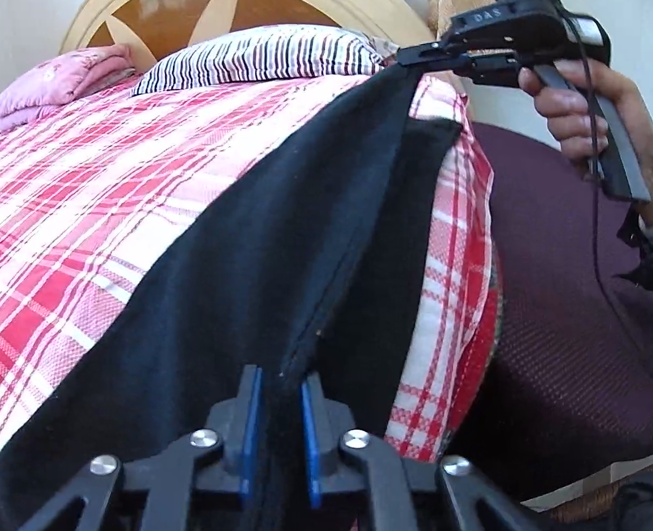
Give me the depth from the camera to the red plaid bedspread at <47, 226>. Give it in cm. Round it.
25 centimetres
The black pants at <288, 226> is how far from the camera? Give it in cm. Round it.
17 centimetres
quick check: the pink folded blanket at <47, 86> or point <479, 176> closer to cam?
point <479, 176>
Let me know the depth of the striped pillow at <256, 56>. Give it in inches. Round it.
24 inches
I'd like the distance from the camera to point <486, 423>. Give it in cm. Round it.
17 centimetres
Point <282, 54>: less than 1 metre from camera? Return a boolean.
true
